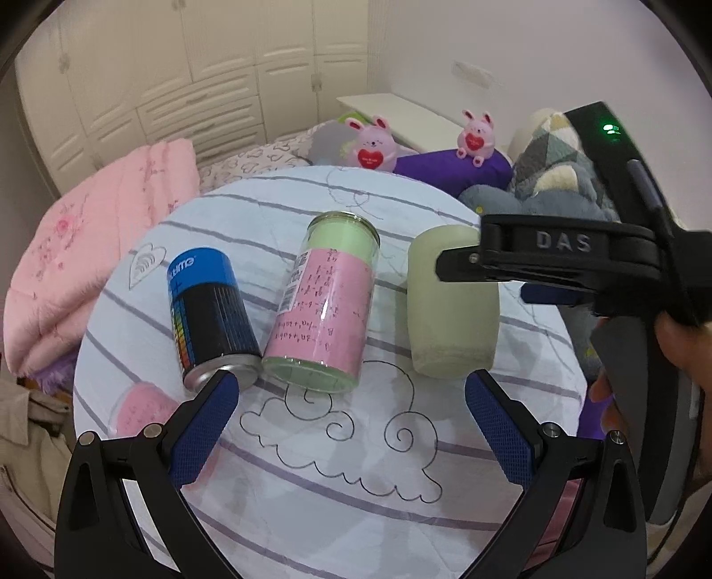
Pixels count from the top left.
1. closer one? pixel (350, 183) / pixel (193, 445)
Pixel (193, 445).
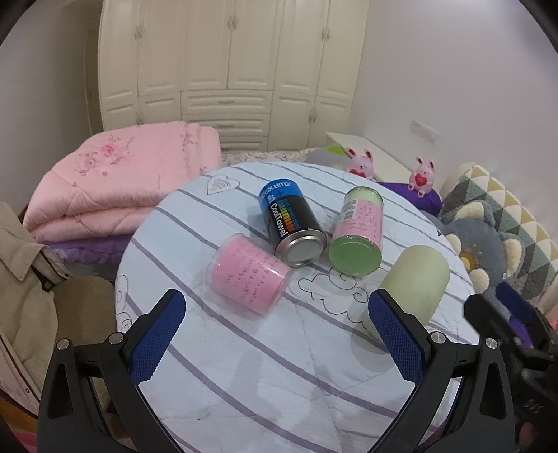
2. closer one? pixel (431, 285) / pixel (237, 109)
Pixel (431, 285).
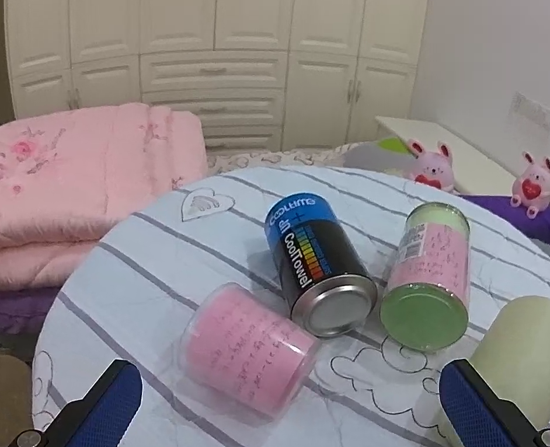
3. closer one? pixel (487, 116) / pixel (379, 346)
Pixel (379, 346).
